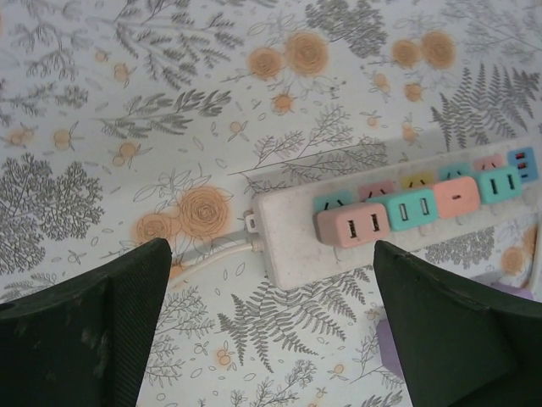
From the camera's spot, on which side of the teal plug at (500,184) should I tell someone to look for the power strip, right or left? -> left
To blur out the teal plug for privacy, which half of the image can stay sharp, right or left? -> left
